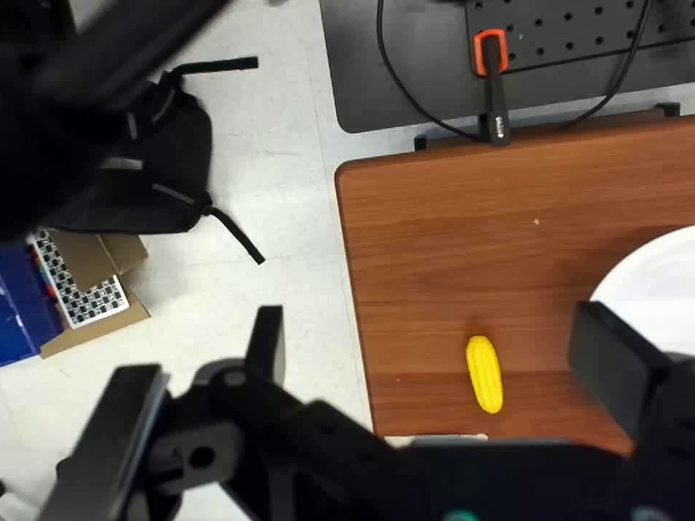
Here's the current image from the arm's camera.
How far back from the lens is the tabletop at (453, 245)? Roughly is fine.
Around 55 cm.
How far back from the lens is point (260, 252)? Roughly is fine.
Around 149 cm.
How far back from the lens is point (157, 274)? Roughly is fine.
Around 157 cm.
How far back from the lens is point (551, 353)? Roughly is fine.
Around 57 cm.
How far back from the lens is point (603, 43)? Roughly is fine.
Around 49 cm.
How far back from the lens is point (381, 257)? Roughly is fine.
Around 57 cm.
